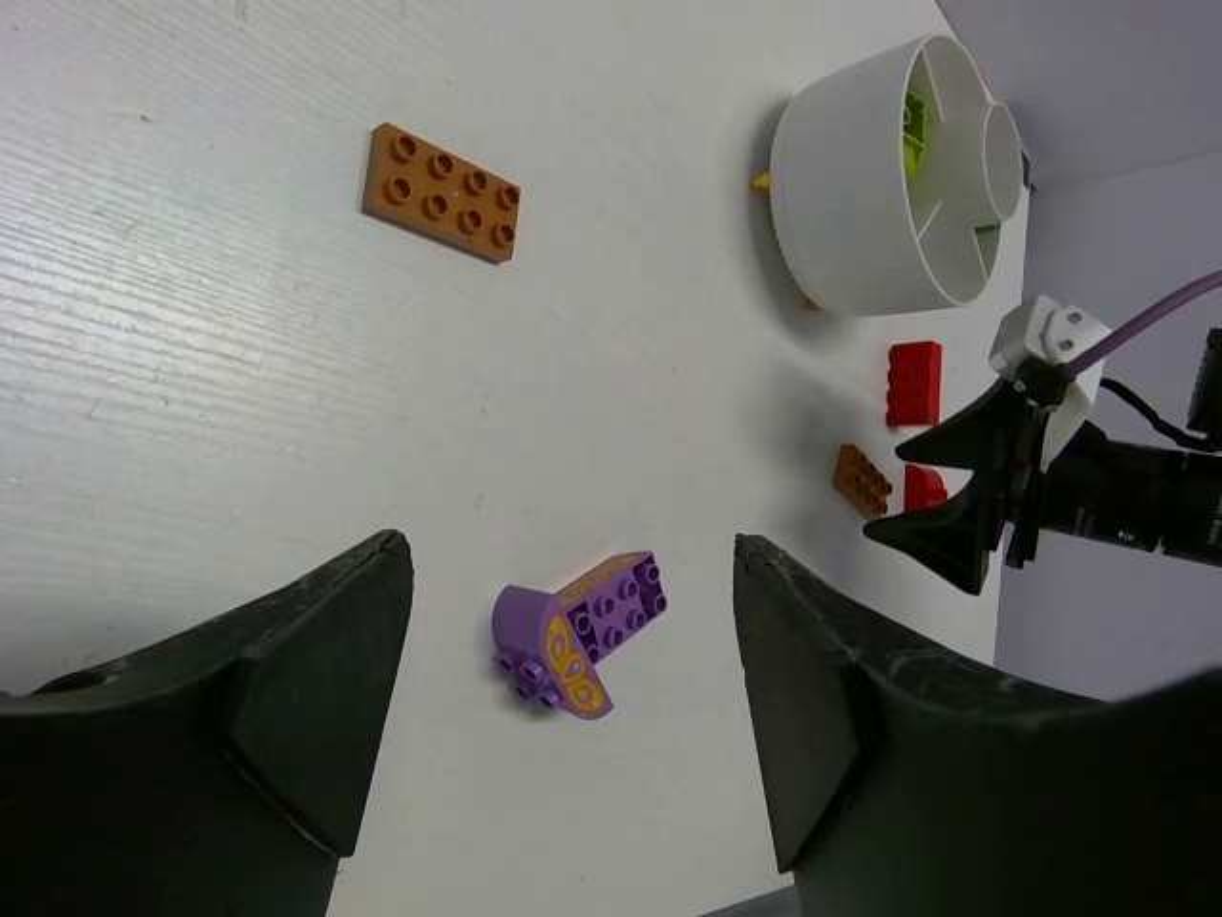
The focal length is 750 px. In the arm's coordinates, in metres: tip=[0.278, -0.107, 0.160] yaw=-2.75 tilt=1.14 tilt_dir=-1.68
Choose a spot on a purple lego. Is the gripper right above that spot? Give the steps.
Purple lego: at (554, 639)
Where the gripper would land: (266, 527)
Gap right in the image ≈ 0.102 m
Gap up in the image ≈ -0.046 m
Image right, in the arm's axes = (cos(yaw), sin(yaw)) = (cos(-2.75), sin(-2.75)) = (-0.924, -0.382)
Image up, in the arm's axes = (-sin(yaw), cos(yaw)) = (0.382, -0.924)
Move = gap right × image right + gap up × image up = 0.102 × (-0.924, -0.382) + (-0.046) × (0.382, -0.924) = (-0.112, 0.004) m
Goal = tip + move = (0.278, -0.107) + (-0.112, 0.004) = (0.166, -0.103) m
Distance to move = √((-0.112)² + 0.004²) = 0.112 m
Lined up (within 0.02 m)? 0.112 ≥ 0.02, so no
